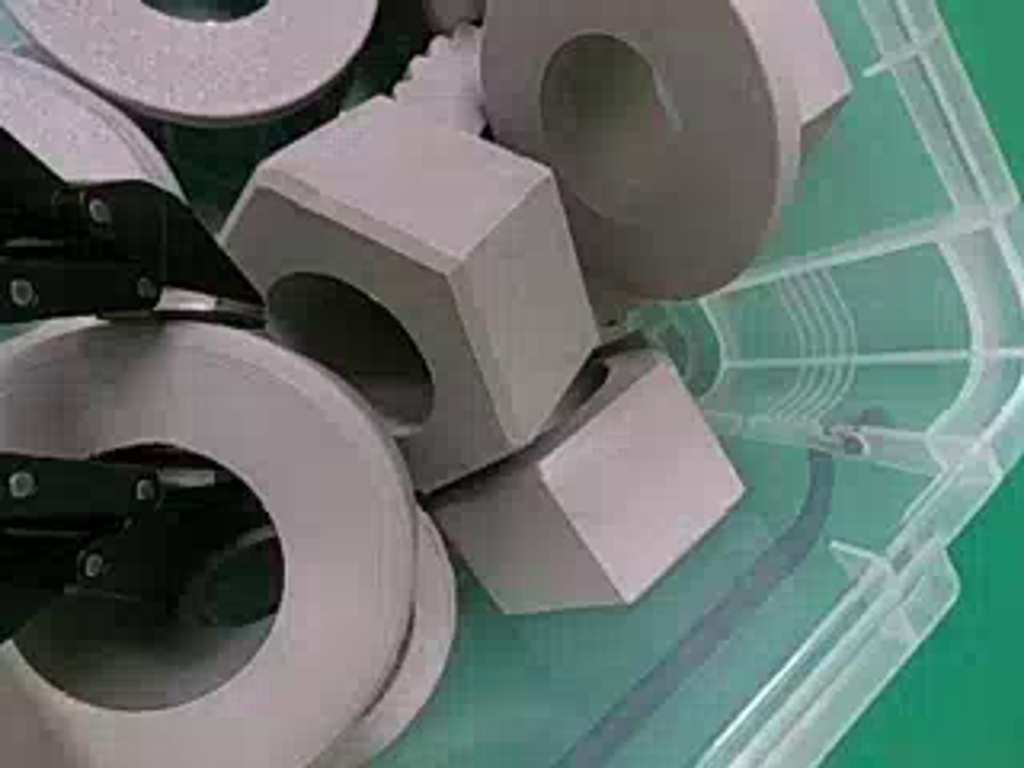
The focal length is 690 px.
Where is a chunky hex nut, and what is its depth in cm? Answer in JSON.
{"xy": [398, 235], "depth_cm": 14.1}
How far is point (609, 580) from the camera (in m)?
0.192
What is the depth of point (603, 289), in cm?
21.2
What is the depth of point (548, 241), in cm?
16.5
